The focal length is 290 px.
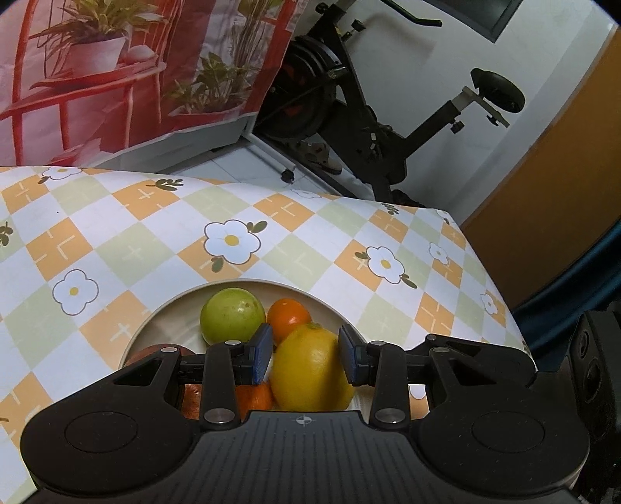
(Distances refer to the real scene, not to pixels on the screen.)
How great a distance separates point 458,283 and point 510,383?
35.9 cm

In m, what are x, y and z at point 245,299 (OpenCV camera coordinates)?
(-0.038, 0.025, 0.186)

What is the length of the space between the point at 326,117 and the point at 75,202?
107.4 cm

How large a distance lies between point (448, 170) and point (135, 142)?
1.251 m

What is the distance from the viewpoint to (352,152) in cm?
110.4

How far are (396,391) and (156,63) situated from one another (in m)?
0.837

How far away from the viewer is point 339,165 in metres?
1.332

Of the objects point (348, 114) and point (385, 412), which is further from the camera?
point (348, 114)

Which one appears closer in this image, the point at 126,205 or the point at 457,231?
the point at 126,205

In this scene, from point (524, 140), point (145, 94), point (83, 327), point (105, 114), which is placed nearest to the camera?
point (83, 327)

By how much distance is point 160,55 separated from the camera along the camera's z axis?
0.539 meters

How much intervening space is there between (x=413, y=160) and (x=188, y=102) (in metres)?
0.997

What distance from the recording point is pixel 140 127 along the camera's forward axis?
67.1 cm

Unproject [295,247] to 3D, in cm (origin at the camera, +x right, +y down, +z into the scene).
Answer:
(-0.9, -1.5, 30.2)

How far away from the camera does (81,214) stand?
22.0 cm

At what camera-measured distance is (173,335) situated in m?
0.184

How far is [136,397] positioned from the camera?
60 mm

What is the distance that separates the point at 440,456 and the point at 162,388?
0.071m

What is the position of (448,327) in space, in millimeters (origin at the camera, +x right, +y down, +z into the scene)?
(176, 80, 315)

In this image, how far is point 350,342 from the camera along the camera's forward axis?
124 mm

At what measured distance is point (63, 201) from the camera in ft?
0.715

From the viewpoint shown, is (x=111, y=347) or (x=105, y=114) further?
(x=105, y=114)

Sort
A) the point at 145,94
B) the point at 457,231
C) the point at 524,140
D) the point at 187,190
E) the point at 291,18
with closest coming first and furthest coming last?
the point at 187,190, the point at 457,231, the point at 145,94, the point at 291,18, the point at 524,140
